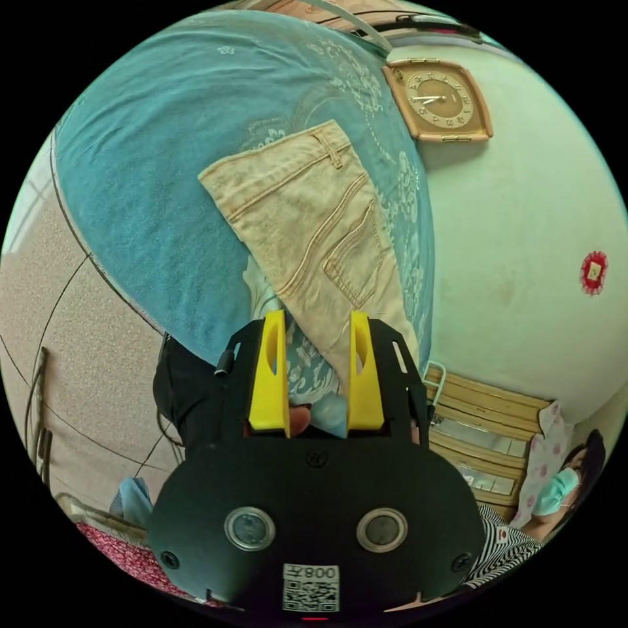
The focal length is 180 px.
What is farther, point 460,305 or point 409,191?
point 460,305

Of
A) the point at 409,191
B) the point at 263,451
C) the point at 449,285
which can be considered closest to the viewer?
the point at 263,451

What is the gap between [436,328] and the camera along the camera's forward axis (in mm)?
1405

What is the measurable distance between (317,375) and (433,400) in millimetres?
1927

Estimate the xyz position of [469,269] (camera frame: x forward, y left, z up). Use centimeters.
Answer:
(86.3, -92.2, 31.1)

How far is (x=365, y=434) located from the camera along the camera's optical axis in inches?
2.41

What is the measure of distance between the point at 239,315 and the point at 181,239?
89mm

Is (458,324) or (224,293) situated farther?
(458,324)

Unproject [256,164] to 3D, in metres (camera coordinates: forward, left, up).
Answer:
(0.133, 0.058, 0.149)

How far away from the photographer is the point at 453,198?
0.642m

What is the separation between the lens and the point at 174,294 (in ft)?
0.417

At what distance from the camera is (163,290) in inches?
4.74

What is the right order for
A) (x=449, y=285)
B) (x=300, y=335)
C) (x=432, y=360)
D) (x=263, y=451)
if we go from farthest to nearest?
(x=432, y=360) > (x=449, y=285) > (x=300, y=335) > (x=263, y=451)

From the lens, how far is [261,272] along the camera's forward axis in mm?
175

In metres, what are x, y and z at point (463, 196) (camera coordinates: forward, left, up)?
(0.601, -0.716, 0.606)

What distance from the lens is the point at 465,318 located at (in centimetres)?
112.9

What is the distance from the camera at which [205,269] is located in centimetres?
13.7

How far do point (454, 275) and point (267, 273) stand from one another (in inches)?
48.66

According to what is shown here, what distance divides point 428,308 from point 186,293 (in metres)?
1.219

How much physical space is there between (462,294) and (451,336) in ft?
1.641

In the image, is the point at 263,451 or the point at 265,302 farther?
the point at 265,302

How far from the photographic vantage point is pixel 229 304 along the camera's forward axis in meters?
0.162

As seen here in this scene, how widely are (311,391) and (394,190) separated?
1.732 ft
